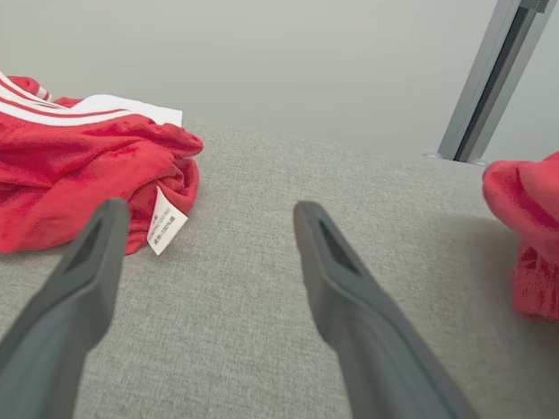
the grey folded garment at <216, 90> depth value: Grey folded garment not found
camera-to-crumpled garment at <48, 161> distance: 22.8 centimeters
